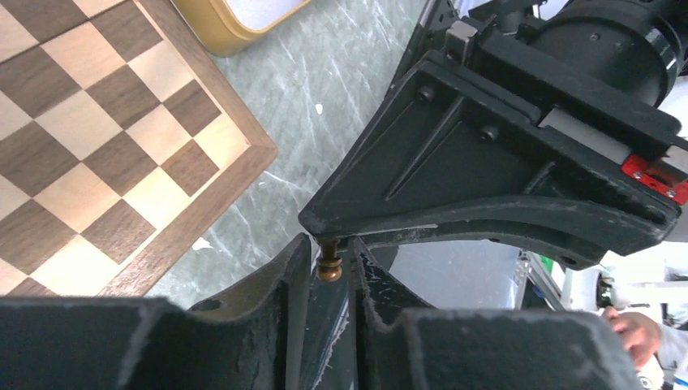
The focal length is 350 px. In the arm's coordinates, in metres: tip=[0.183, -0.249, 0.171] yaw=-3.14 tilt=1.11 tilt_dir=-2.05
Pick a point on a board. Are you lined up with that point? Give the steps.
Board: at (137, 146)
Going straight down, the gripper lands at: (328, 238)
Offset right in the picture ~ -0.043 m
Offset up in the picture ~ 0.050 m
Picture right, in the arm's axes = (cos(yaw), sin(yaw)) = (cos(-3.14), sin(-3.14)) = (-1.000, -0.002)
Picture up, in the arm's axes = (-sin(yaw), cos(yaw)) = (0.002, -1.000)
Move = offset right * picture right + offset up * picture up = -0.043 * (-1.000, -0.002) + 0.050 * (0.002, -1.000) = (0.043, -0.050) m
Goal = tip + move = (0.183, -0.249) + (0.043, -0.050) = (0.226, -0.299) m
Distance to move = sqrt(0.043**2 + (-0.050)**2) = 0.066 m
Lined up (within 0.02 m)? 0.066 >= 0.02, so no
